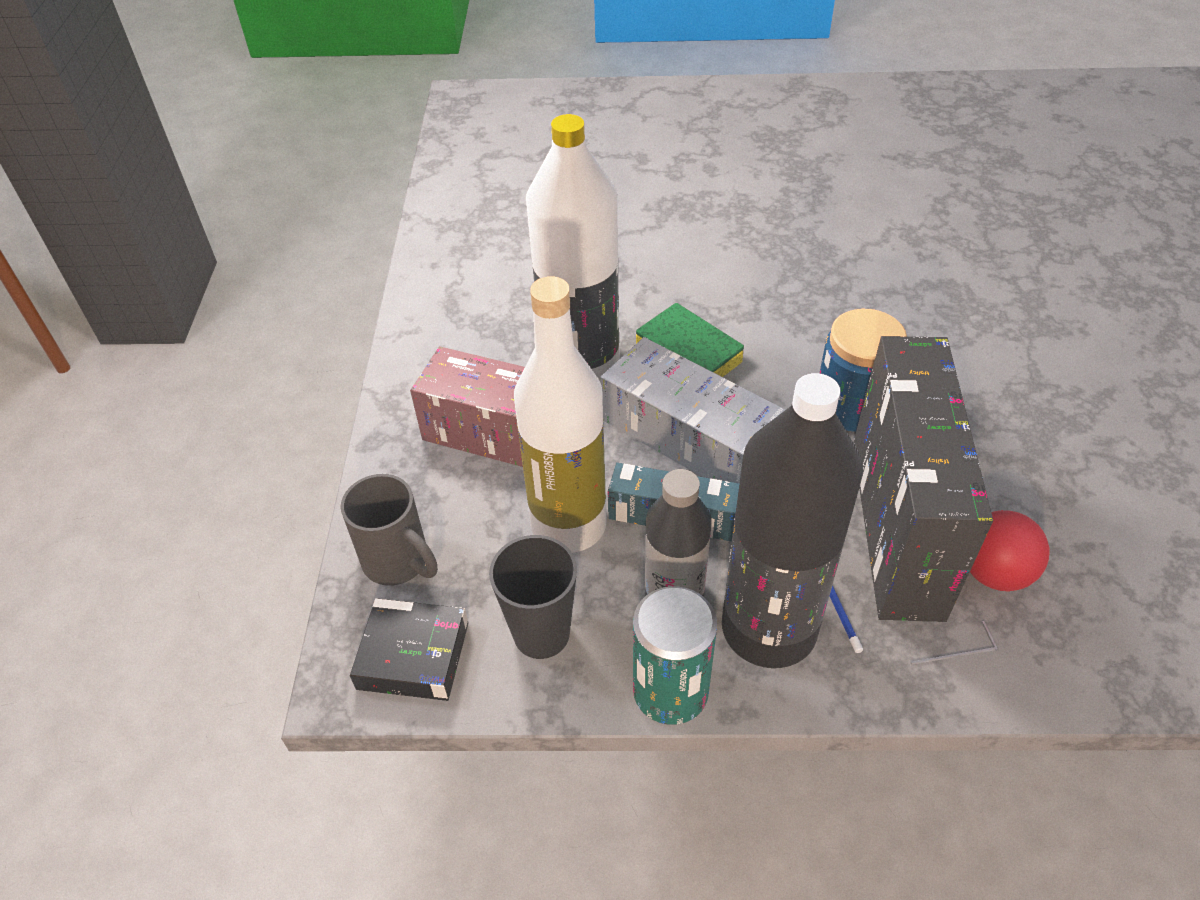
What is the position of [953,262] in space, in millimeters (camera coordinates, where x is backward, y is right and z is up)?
(-1242, 440, 234)

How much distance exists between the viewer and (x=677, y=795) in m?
1.468

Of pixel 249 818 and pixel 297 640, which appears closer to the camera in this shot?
pixel 249 818

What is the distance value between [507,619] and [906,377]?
415 millimetres

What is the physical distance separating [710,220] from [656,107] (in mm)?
285

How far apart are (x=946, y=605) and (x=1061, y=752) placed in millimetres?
783

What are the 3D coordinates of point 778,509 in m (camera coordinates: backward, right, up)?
(-0.718, 0.128, -0.043)

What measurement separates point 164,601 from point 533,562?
1.089 metres

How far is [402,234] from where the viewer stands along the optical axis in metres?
1.306

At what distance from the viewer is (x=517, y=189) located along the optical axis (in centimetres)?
136.5

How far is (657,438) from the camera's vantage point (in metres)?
1.037

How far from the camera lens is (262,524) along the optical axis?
181.0cm

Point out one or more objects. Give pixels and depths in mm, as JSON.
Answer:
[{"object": "box", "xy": [469, 404], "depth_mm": 996}]

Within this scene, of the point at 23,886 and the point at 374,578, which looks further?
the point at 23,886

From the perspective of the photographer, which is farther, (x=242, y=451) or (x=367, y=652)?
(x=242, y=451)

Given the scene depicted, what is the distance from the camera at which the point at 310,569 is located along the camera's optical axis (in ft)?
5.721

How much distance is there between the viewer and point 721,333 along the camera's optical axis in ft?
3.707

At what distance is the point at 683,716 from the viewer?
839mm
